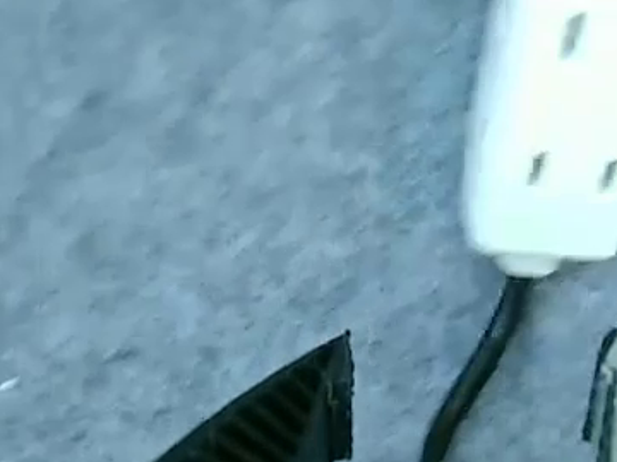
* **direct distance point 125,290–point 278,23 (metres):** 0.059
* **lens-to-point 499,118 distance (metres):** 0.125
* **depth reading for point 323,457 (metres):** 0.117
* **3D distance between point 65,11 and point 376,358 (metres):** 0.087
